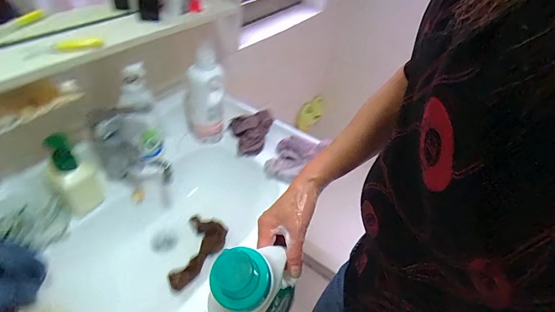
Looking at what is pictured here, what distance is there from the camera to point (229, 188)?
87.6 cm

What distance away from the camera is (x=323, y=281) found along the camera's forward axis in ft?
4.689

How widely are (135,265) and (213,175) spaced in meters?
0.306

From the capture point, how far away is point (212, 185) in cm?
87.4

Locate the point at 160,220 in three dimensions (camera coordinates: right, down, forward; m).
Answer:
(-0.295, 0.162, 0.787)

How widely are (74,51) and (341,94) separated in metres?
1.715

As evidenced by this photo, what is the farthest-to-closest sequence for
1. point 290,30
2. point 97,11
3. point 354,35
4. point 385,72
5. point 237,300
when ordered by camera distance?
point 385,72
point 354,35
point 290,30
point 97,11
point 237,300

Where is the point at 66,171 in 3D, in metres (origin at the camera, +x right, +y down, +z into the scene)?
(-0.412, 0.029, 0.602)

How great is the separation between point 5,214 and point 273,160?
570mm

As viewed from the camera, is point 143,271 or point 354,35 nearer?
point 143,271

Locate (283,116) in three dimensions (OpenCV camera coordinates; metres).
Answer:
(0.030, -0.217, 1.769)

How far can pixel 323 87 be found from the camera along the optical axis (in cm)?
193.1

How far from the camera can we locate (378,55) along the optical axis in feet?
6.565

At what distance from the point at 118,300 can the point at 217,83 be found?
21.24 inches

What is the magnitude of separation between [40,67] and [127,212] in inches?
15.04

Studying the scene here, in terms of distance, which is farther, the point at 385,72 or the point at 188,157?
the point at 385,72

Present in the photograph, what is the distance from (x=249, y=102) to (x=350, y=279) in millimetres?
1075

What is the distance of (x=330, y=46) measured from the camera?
1.744m

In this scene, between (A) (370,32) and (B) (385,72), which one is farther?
(B) (385,72)

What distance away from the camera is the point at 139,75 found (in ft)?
2.171

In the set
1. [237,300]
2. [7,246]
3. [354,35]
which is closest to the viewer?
[237,300]

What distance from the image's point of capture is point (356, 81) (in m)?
2.061

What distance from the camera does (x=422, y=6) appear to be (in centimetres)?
191.8
